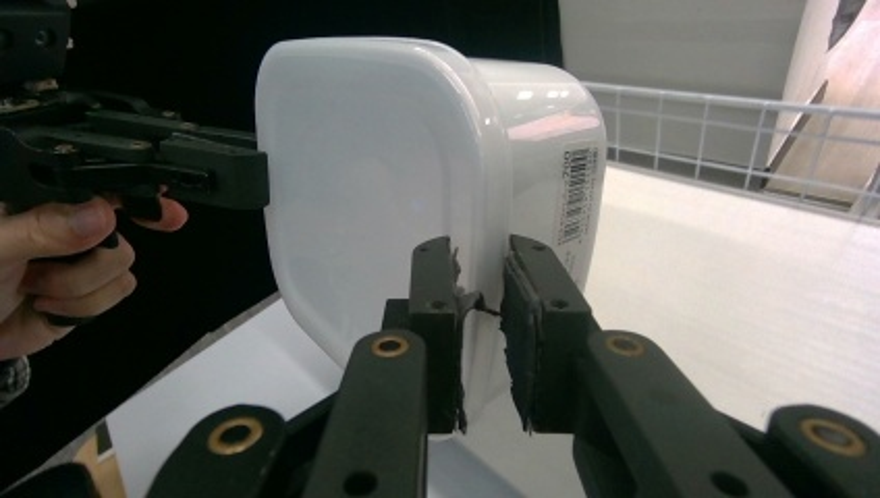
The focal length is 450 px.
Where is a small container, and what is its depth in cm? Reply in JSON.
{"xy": [428, 144], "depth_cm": 11.6}
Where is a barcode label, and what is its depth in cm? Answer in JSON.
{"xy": [582, 158], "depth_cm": 14.9}
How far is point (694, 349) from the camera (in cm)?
17.9
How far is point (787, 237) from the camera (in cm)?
21.6
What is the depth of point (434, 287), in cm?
8.5
